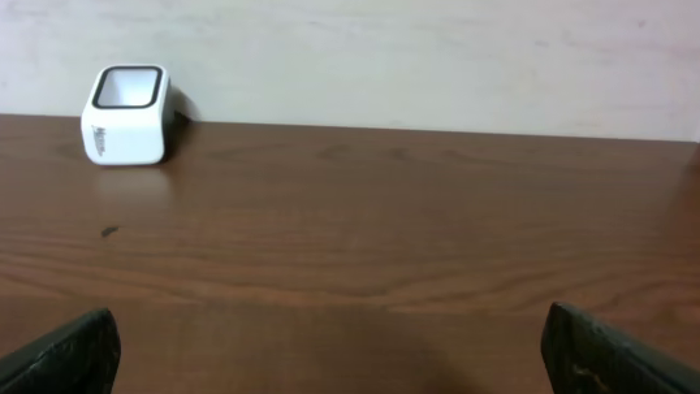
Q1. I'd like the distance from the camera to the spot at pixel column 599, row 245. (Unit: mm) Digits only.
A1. 413

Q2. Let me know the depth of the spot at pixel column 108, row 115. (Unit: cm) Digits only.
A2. 44.4

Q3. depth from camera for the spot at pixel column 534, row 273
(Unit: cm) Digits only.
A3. 37.1

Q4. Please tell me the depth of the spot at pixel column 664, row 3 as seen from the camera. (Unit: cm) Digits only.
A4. 54.0

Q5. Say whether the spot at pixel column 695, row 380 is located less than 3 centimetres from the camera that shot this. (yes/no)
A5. no

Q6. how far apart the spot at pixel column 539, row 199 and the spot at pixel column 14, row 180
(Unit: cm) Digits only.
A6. 57.6

